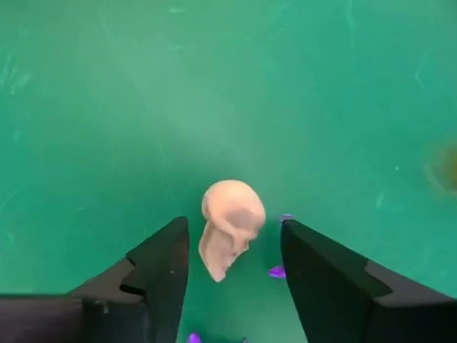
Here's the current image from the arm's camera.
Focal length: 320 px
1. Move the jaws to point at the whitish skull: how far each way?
Jog 2 mm left and 3 mm down.
